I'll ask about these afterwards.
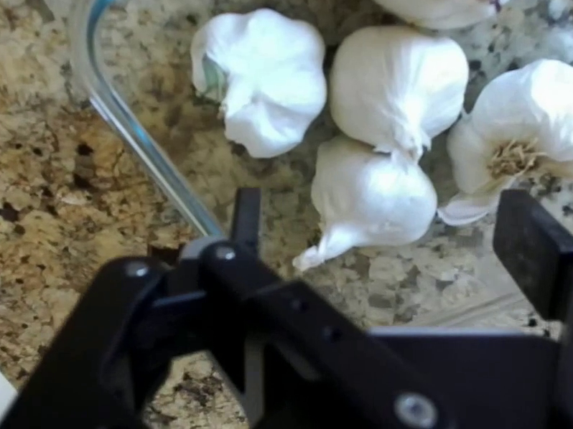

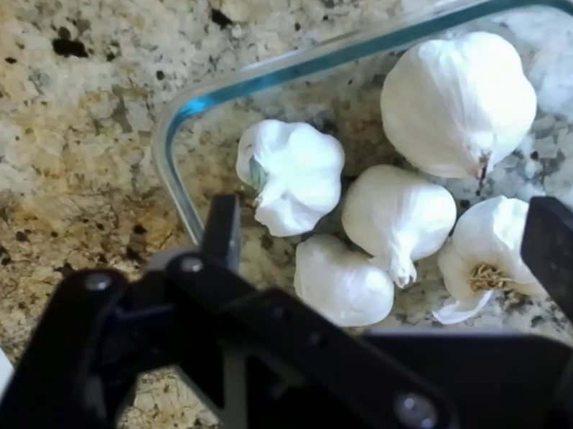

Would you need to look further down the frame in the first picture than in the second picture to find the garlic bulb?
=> no
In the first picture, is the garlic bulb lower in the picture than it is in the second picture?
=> no
